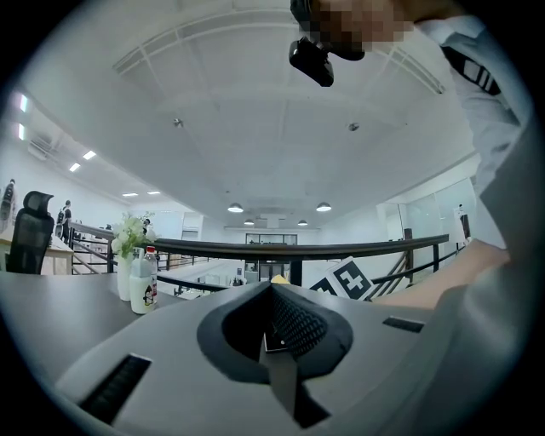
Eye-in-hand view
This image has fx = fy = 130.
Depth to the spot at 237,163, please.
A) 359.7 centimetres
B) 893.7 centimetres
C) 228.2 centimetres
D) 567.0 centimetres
A
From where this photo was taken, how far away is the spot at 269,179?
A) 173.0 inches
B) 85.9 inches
A
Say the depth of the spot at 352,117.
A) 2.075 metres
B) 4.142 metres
A
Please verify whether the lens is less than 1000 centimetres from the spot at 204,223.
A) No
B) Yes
B
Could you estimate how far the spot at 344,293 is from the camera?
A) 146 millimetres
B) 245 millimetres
A
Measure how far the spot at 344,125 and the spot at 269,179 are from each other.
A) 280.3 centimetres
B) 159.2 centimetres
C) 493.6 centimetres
A
